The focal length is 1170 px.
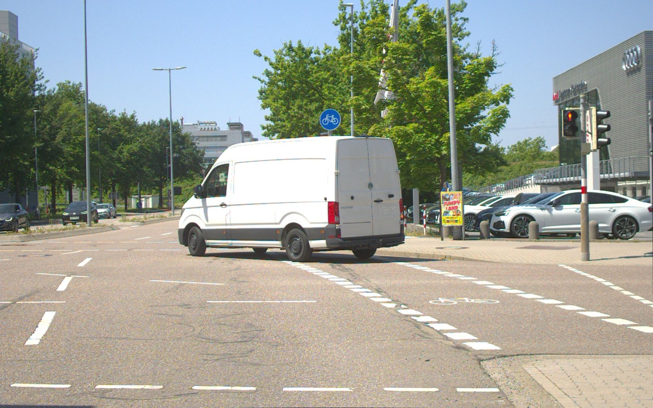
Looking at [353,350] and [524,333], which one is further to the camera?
[524,333]

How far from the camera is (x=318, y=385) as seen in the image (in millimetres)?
8700

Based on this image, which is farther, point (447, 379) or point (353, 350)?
point (353, 350)

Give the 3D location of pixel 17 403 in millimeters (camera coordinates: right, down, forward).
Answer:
(-2125, 1404, 8083)

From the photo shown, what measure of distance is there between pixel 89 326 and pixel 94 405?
4.48 m

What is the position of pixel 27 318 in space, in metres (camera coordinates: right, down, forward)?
(-3.35, 1.33, 13.14)

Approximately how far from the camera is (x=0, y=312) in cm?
1381

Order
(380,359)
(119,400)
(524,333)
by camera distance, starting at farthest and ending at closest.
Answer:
(524,333)
(380,359)
(119,400)

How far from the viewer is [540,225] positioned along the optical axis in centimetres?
3238

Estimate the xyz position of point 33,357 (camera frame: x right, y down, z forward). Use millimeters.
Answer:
(-2524, 1365, 10126)

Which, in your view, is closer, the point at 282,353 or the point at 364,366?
the point at 364,366

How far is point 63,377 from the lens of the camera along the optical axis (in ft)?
30.0

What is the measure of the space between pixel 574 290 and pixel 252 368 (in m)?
7.97

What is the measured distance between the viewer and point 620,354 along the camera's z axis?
1027 cm

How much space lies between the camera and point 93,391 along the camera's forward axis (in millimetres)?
8541

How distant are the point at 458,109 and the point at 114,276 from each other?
1689 centimetres

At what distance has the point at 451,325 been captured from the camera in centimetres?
1247

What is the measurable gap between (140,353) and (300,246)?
521 inches

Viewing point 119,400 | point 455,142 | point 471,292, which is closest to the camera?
point 119,400

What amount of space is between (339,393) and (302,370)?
107 centimetres

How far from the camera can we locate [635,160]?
245 feet

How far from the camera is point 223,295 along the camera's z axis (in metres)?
15.9

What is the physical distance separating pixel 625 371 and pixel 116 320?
19.6 ft
